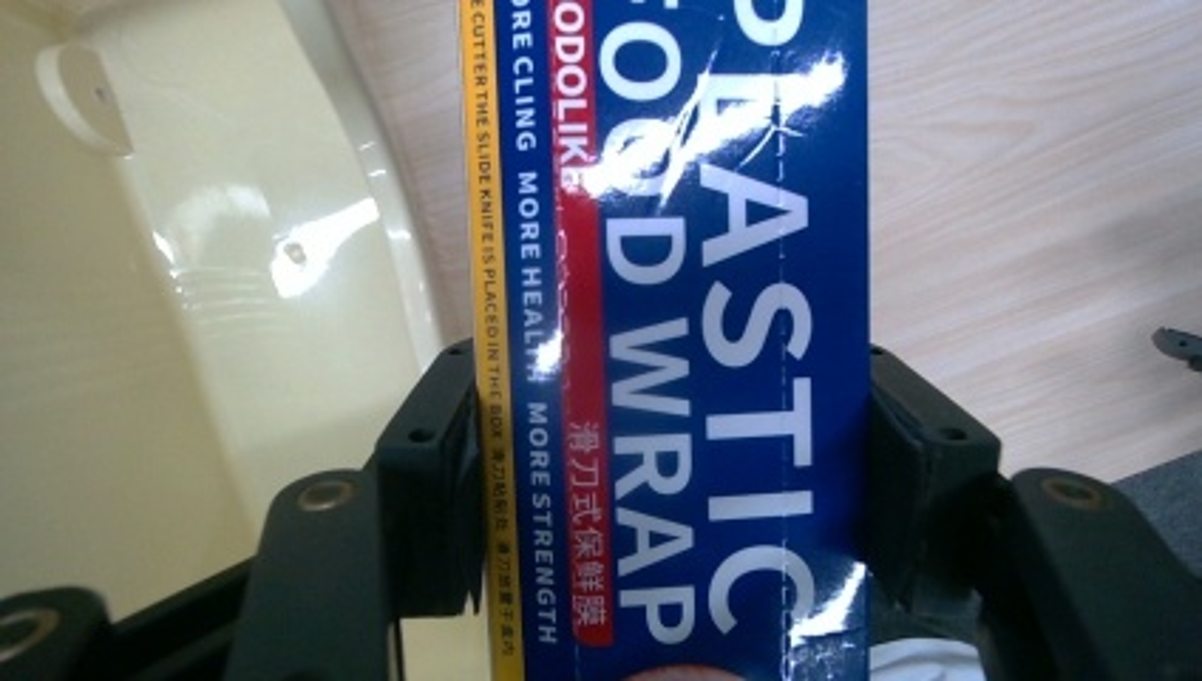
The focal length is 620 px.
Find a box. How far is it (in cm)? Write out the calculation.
Location: (664, 117)
Opposite edges: (477, 341), (865, 338)
Apparent size = √((865 − 477)² + (341 − 338)²) = 388 px
Actual size ≈ 5.2 cm
Depth = focal length × actual size ÷ apparent size = 620 × 5.2 ÷ 388 = 8.3 cm
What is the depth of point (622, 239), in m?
0.079
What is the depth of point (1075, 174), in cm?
37.5
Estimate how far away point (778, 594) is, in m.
0.083
